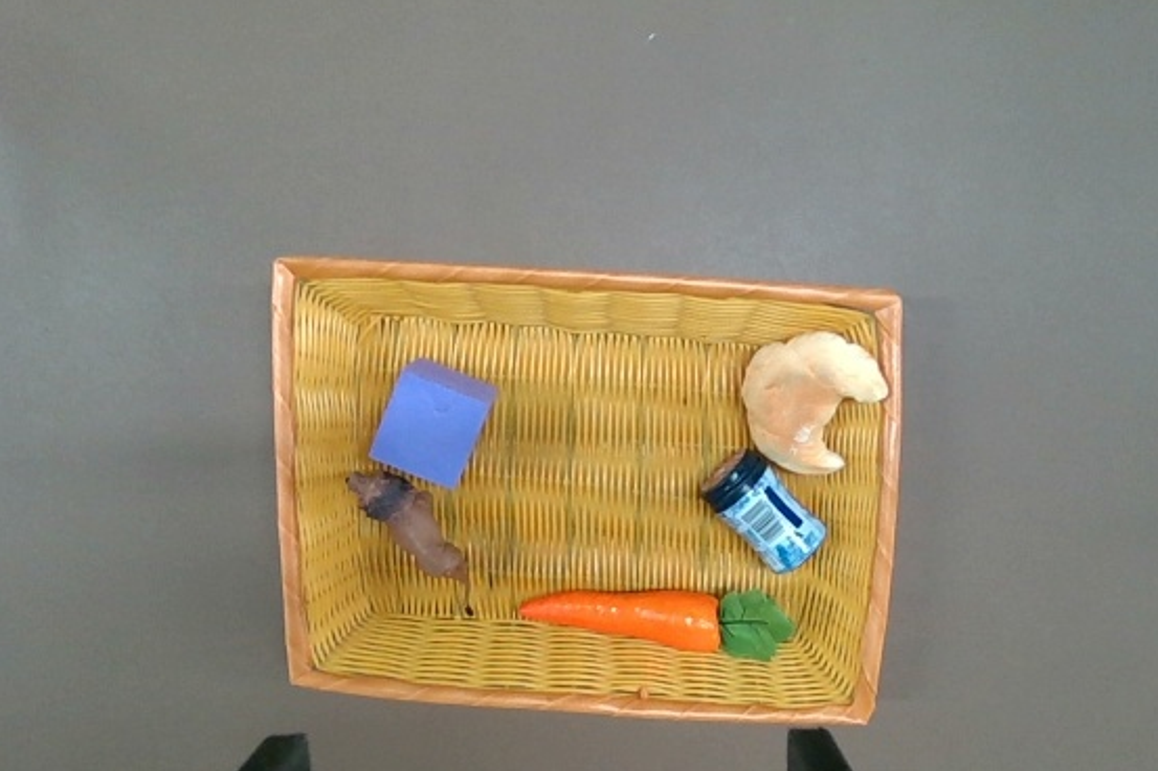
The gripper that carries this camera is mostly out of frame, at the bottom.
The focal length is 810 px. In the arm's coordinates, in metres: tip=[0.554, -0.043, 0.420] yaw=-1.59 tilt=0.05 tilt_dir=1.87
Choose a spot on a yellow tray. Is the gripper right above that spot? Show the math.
Yellow tray: pixel (602, 485)
Going straight down, the gripper lands at: (613, 454)
Offset right in the picture ≈ -0.009 m
Offset up in the picture ≈ -0.021 m
Picture right, in the arm's axes = (cos(yaw), sin(yaw)) = (cos(-1.59), sin(-1.59)) = (-0.019, -1.000)
Picture up, in the arm's axes = (-sin(yaw), cos(yaw)) = (1.000, -0.019)
Move = offset right · picture right + offset up · picture up = -0.009 · (-0.019, -1.000) + (-0.021) · (1.000, -0.019) = (-0.021, 0.009) m
New position = tip + move = (0.554, -0.043) + (-0.021, 0.009) = (0.533, -0.034) m
Length of the move = √((-0.021)² + 0.009²) = 0.023 m
Lined up (within 0.02 m)? 0.023 ≥ 0.02, so no
